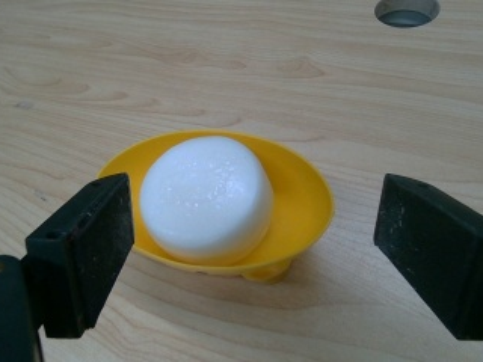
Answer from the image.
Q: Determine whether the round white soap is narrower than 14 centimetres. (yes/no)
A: Yes
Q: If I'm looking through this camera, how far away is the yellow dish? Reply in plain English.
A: 16.3 centimetres.
